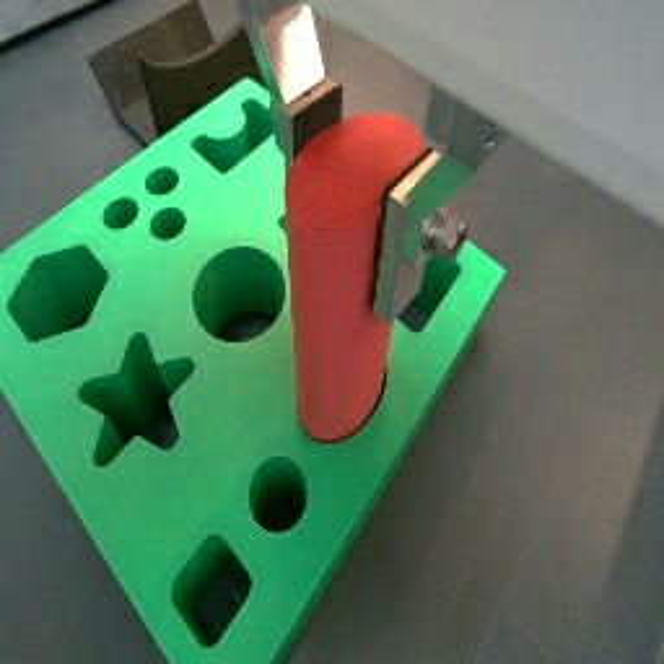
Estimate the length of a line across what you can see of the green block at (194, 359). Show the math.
True size ~ 23.7 cm
Edge pixels: (27, 236), (378, 495)
Apparent size = sqrt((378 - 27)**2 + (495 - 236)**2) = 436 px
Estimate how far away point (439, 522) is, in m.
0.235
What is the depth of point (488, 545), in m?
0.231
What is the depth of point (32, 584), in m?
0.211
